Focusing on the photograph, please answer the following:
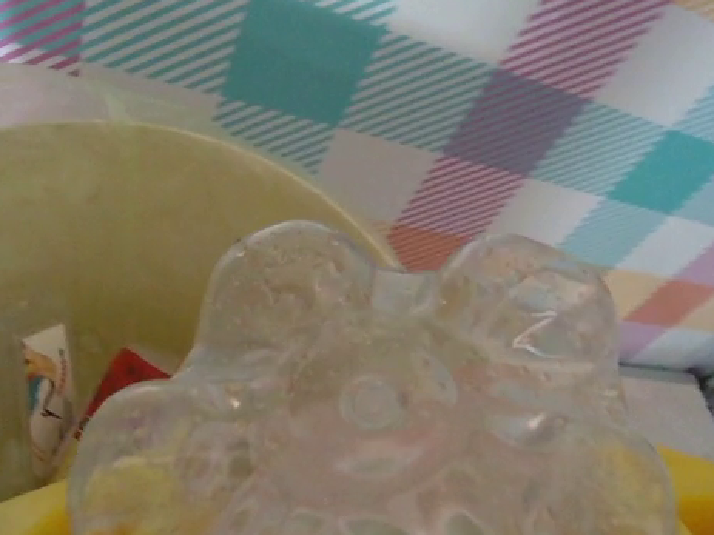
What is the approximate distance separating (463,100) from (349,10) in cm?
11.3

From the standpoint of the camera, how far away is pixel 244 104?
42.6 centimetres

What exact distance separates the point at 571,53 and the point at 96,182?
32.0 cm

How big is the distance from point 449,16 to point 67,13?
0.766 feet

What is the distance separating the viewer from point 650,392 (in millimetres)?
790

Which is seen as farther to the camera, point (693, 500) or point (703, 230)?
point (703, 230)

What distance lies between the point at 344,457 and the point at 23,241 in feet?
1.032

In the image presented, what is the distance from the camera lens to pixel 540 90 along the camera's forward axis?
0.437m

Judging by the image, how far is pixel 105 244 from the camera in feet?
1.187

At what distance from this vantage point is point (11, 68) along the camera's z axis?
284 mm

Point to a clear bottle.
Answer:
(372, 435)

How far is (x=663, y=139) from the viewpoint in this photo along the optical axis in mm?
490

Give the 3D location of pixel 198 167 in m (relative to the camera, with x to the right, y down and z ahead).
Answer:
(-0.085, -0.054, 0.331)

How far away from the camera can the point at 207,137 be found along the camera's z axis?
12.60 inches

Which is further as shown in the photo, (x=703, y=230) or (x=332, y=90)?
(x=703, y=230)

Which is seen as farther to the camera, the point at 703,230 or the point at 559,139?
the point at 703,230

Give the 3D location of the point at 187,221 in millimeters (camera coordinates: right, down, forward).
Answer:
(-98, -27, 359)

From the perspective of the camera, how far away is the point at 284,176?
0.329m
